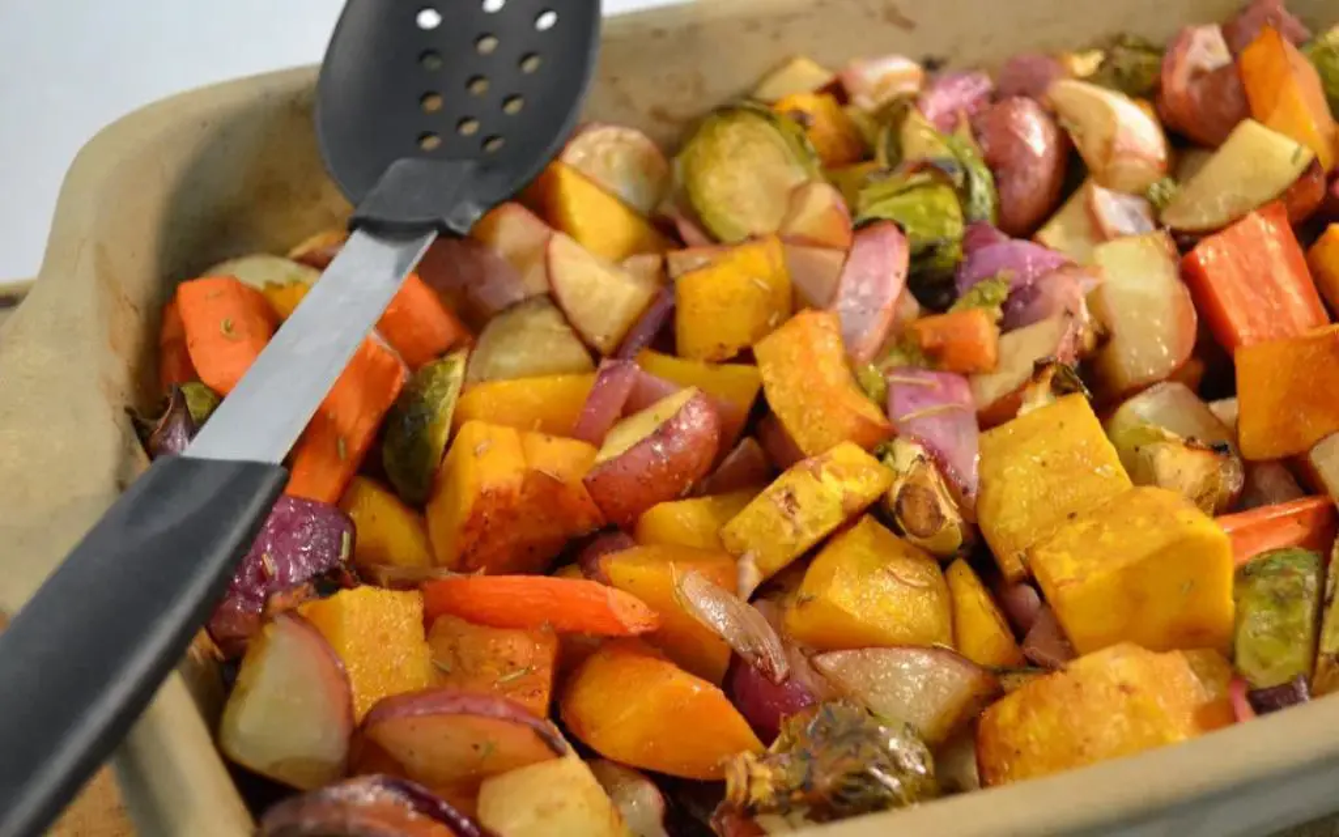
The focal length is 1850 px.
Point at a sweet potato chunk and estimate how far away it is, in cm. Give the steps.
Location: (1089, 713)
Edge pixels: (977, 750), (1198, 680)
Span in the image = sqrt((1198 - 977)**2 + (750 - 680)**2) = 232 px
Actual span ~ 3.7 cm
Distance from the camera = focal length * actual span / span in the image = 1850 * 3.7 / 232 = 29.5 cm
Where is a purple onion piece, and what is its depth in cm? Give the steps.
Location: (280, 564)
Edge pixels: (215, 642), (335, 506)
Span in the image = sqrt((335 - 215)**2 + (642 - 506)**2) = 181 px
Actual span ~ 3.2 cm
Distance from the camera = focal length * actual span / span in the image = 1850 * 3.2 / 181 = 32.7 cm
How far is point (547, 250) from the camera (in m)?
0.395
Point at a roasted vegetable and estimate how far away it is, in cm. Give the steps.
Location: (1139, 573)
Edge pixels: (1027, 560), (1231, 583)
Span in the image = sqrt((1231 - 1027)**2 + (583 - 560)**2) = 205 px
Actual span ~ 3.5 cm
Distance from the camera = focal length * actual span / span in the image = 1850 * 3.5 / 205 = 31.6 cm
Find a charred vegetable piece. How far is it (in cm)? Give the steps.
Location: (833, 767)
Edge pixels: (726, 780), (930, 756)
Span in the image = sqrt((930 - 726)**2 + (780 - 756)**2) = 205 px
Actual span ~ 3.3 cm
Distance from the camera = focal length * actual span / span in the image = 1850 * 3.3 / 205 = 29.8 cm
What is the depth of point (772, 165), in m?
0.418
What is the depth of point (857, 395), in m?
0.361
